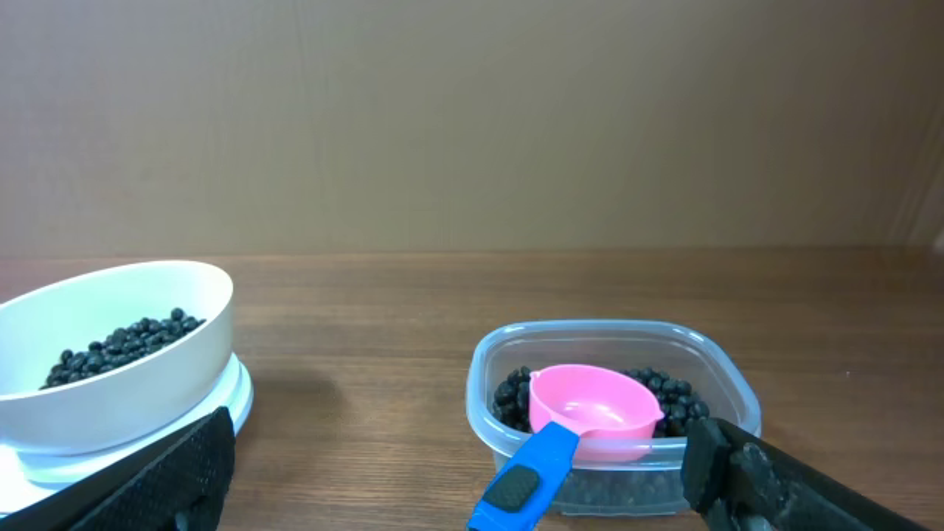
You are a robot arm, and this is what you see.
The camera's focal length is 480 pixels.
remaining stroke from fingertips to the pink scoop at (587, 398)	171 mm
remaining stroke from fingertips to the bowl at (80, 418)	128 mm
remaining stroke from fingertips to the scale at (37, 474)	131 mm
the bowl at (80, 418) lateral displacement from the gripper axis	Left 214 mm
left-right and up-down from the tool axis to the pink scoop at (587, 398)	Right 76 mm and down 134 mm
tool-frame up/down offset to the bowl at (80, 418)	Down 114 mm
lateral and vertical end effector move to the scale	Left 256 mm and down 159 mm
